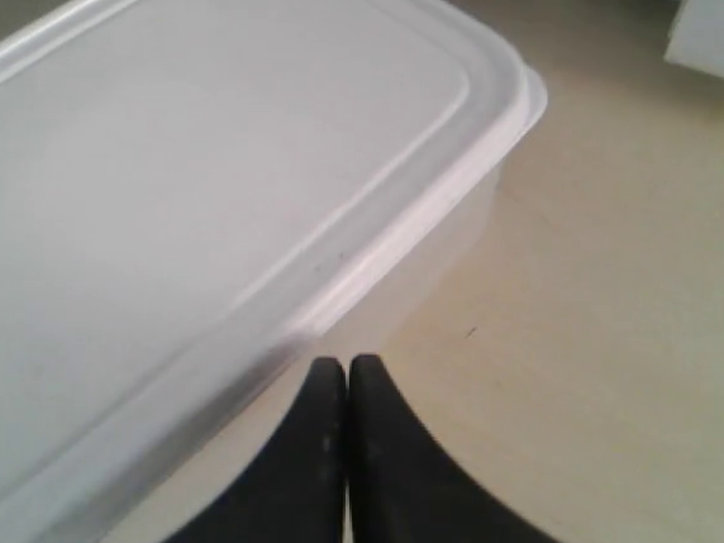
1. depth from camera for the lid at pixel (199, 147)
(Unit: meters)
0.159 meters
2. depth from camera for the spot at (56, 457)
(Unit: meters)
0.124 meters
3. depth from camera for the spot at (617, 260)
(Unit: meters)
0.204 meters
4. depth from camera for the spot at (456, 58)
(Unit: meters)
0.169 meters
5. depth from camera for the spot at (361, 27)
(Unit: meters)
0.177 meters
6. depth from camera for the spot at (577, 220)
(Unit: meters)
0.213 meters
